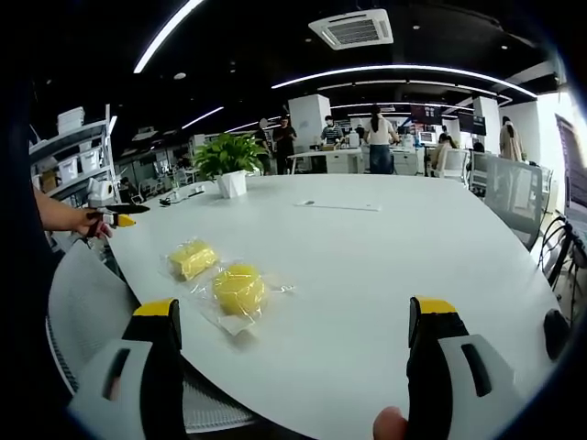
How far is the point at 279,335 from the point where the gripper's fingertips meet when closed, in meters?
0.12

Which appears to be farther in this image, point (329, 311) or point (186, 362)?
point (329, 311)

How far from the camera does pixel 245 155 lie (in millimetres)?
888

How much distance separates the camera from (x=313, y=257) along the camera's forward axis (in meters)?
0.38

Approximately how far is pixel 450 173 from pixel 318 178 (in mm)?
1874

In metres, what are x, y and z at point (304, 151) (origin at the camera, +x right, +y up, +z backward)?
(0.292, 1.907, -5.427)

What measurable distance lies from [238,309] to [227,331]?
3.6 centimetres

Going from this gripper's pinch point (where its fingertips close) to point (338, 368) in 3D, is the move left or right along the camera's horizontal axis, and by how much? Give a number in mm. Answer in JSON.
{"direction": "right", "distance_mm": 34}

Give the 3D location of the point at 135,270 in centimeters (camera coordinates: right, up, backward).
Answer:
(-40.6, -13.7, -35.4)

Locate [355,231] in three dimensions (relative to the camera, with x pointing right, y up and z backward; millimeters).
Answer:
(151, -36, -467)

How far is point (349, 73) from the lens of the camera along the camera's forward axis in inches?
140.07

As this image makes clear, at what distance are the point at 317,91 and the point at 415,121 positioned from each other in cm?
336.1

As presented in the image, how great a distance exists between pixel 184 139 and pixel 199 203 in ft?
20.07

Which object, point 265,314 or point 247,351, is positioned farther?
point 265,314

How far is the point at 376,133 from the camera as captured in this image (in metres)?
2.39

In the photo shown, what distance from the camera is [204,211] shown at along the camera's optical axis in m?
0.79

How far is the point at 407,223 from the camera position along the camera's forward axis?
18.52 inches

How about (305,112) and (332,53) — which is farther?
(305,112)

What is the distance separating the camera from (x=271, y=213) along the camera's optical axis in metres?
0.67

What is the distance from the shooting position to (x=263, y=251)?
1.388 ft

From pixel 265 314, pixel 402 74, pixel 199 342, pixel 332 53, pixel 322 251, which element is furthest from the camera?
pixel 402 74

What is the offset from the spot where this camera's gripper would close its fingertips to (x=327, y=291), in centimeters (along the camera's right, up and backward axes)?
(3.9, -5.8, -15.1)

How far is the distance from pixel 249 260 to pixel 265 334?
0.644 feet

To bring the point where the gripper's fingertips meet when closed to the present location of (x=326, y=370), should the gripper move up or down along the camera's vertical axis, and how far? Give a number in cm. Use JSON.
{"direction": "down", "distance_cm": 10.2}

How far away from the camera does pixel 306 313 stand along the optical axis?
0.24m

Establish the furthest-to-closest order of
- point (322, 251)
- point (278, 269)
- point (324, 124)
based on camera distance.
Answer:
1. point (324, 124)
2. point (322, 251)
3. point (278, 269)

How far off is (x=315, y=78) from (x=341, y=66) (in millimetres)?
999
